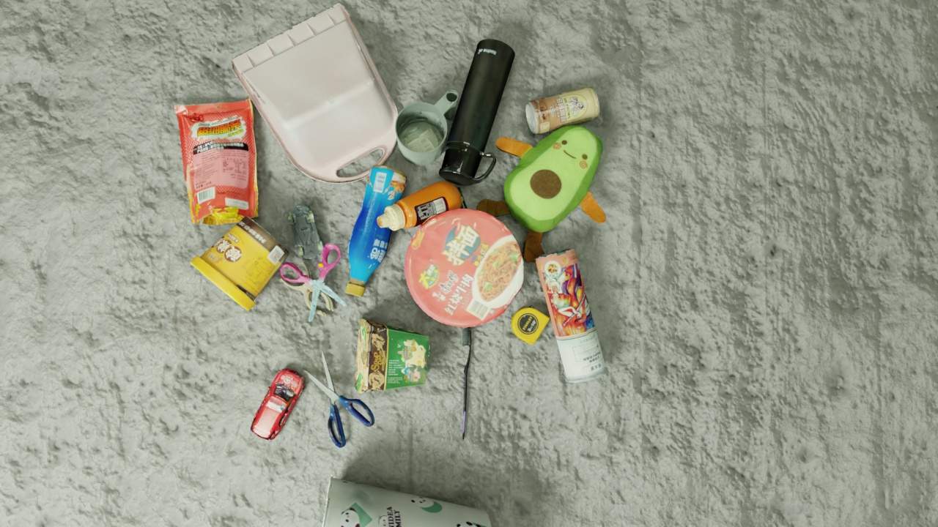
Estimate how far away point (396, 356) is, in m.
1.040
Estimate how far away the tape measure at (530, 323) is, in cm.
114.1
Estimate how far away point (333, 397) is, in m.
1.082
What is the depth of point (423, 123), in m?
1.075
